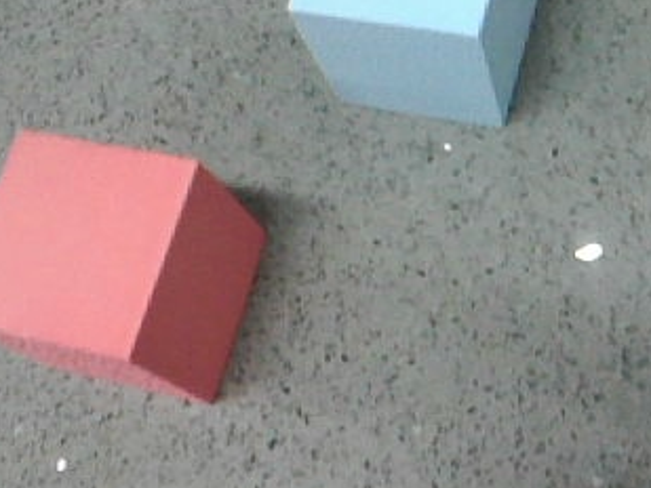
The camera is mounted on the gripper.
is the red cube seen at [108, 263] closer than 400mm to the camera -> yes
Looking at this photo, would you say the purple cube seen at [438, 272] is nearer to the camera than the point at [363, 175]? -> I'd need a view that shows the purple cube, and this one doesn't.
